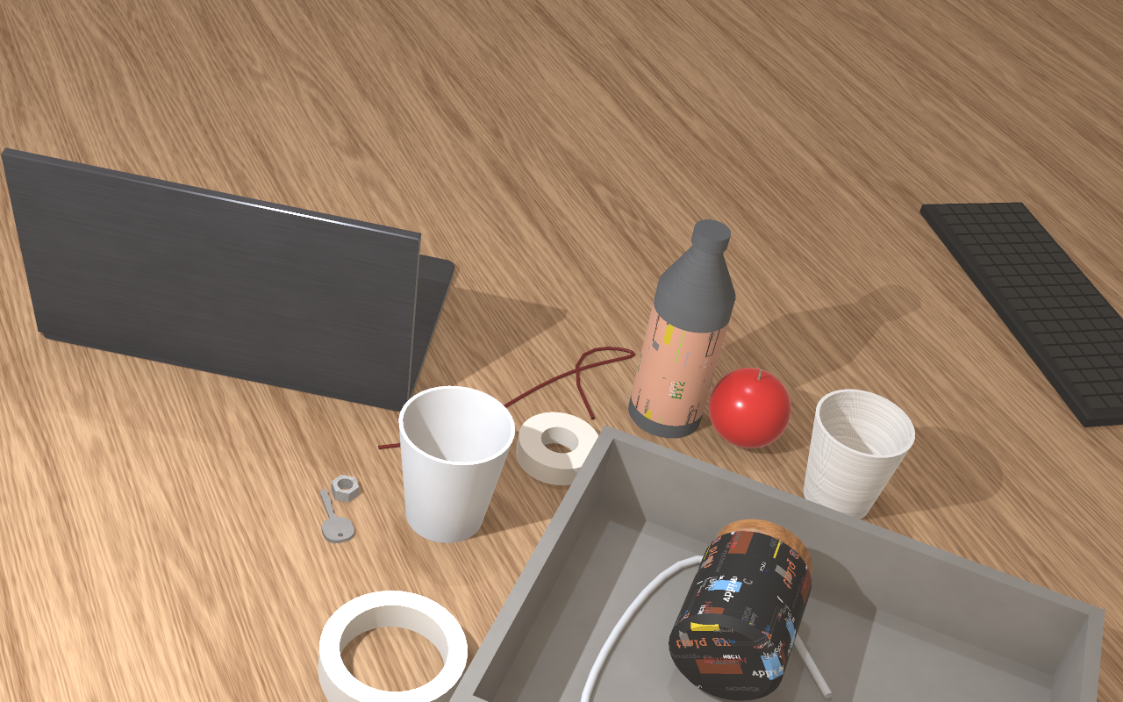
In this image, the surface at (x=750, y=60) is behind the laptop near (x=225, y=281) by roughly 0.7m.
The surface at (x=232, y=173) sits 1.5m from the camera.
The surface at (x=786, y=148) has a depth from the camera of 1.7m.
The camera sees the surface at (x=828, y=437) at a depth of 1.1m.
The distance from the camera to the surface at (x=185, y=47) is 1.6m.
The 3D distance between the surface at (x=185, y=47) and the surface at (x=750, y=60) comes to 0.7m.
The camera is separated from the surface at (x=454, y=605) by 1.1m.
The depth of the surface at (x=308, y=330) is 1.2m.
